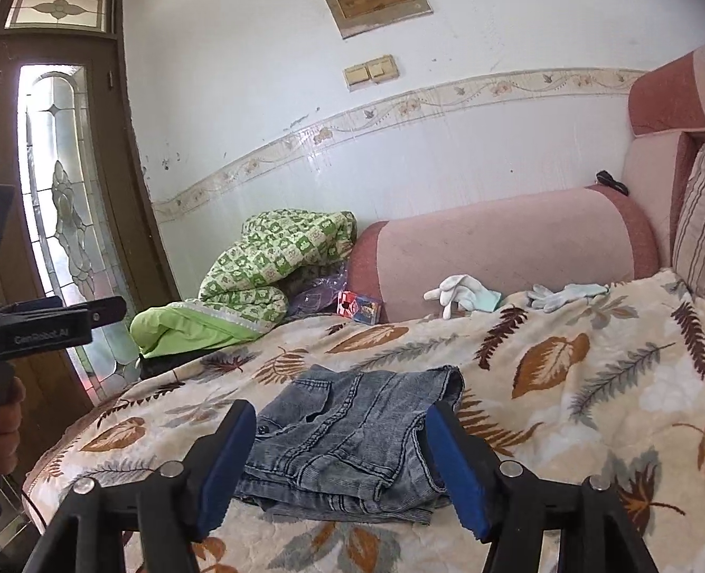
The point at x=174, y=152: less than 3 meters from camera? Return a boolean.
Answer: true
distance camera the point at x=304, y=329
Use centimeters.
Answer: The camera is 76.1 centimeters from the point at x=304, y=329.
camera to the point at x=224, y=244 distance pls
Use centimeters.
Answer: Approximately 124.8 centimeters.
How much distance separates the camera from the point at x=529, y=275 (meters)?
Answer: Maybe 0.631 meters.
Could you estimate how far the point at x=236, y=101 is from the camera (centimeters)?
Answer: It's about 105.4 centimeters away.
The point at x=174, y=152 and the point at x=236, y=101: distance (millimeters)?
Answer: roughly 393 millimeters
